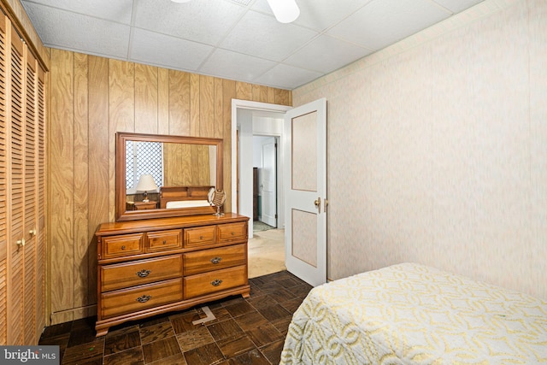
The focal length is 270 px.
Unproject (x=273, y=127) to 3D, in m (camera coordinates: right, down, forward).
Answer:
(-0.01, -1.22, 5.97)

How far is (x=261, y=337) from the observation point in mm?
2160

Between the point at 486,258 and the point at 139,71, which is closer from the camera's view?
the point at 486,258

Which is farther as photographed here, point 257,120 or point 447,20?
point 257,120

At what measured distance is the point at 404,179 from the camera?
89.2 inches

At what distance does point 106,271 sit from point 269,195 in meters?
4.65

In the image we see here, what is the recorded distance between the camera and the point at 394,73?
91.7 inches

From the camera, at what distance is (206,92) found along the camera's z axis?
3.04 m

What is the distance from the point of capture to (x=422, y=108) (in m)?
2.12

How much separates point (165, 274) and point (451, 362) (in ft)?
7.11

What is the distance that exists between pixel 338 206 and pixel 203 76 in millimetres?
2096

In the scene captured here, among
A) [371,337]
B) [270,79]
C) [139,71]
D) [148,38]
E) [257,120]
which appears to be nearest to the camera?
[371,337]

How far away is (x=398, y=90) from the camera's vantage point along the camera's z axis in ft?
7.55

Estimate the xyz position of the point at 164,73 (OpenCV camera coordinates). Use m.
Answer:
(-1.14, -1.15, 2.81)

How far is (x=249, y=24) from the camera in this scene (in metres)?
2.00

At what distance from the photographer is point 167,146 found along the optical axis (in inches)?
111

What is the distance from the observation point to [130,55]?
2.49 meters

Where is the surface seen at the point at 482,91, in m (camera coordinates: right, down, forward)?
(1.38, -0.60, 1.77)

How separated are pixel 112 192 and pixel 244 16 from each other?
77.8 inches

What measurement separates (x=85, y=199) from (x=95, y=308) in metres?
1.02

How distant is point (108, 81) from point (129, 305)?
6.73 ft

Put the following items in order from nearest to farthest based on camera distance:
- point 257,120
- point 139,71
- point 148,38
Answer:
1. point 148,38
2. point 139,71
3. point 257,120
